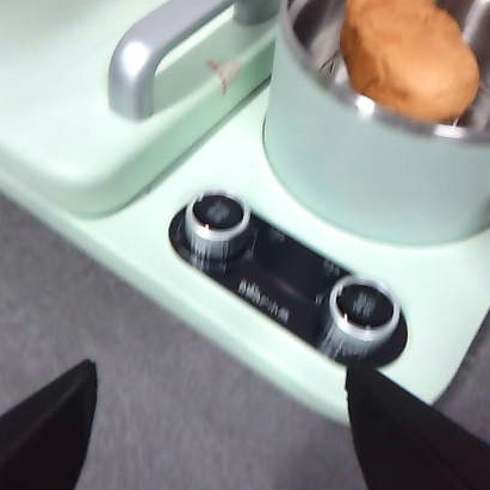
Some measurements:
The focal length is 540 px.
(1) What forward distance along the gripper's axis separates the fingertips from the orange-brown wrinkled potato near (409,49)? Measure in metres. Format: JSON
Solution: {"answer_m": 0.179}
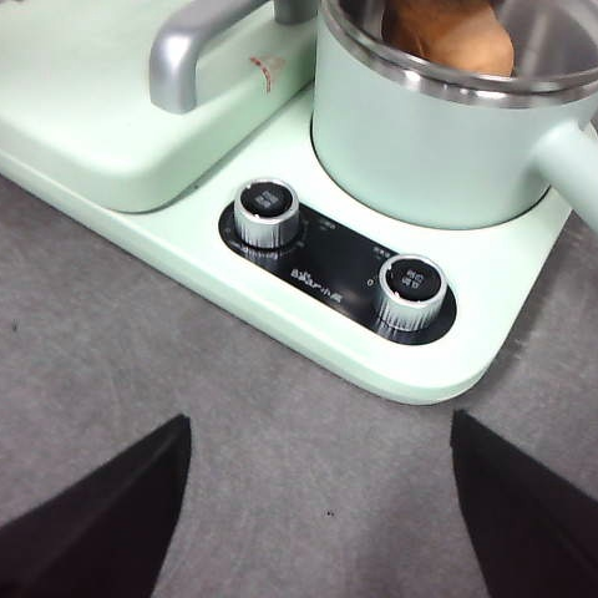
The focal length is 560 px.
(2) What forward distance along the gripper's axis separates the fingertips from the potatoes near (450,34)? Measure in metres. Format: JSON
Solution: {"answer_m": 0.211}
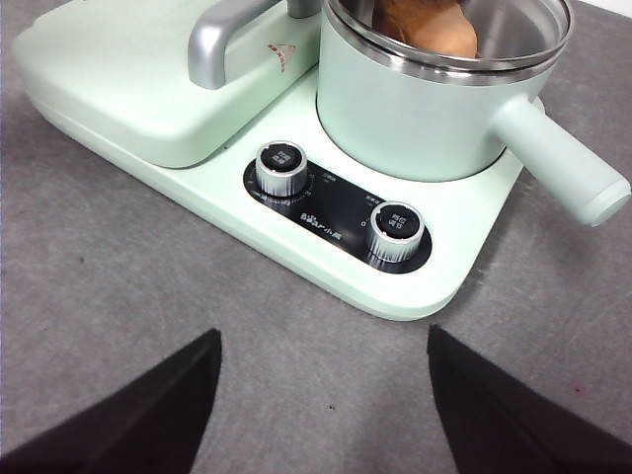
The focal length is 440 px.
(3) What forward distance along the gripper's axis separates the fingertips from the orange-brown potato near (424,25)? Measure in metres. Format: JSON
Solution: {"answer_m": 0.212}
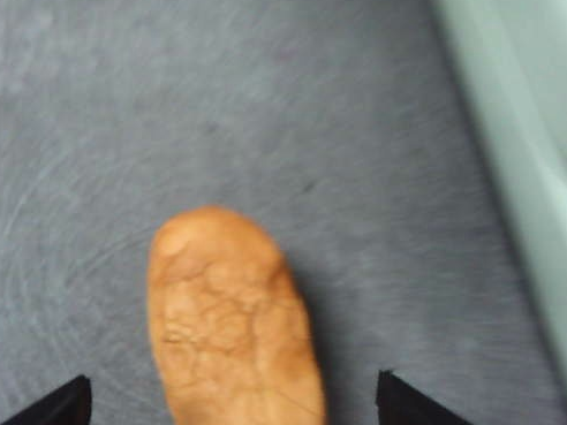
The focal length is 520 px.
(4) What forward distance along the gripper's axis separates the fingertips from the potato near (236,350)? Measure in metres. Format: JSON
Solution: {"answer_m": 0.031}
